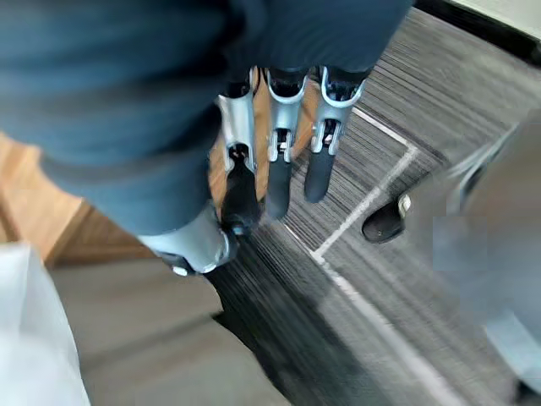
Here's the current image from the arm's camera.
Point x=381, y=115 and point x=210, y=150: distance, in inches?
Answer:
22.0
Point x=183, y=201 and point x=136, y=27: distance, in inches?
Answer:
1.5
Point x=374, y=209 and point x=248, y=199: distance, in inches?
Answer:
18.1
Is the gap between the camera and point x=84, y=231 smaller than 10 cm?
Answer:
no
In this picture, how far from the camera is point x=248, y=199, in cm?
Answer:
11.1
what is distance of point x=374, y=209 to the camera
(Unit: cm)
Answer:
51.0
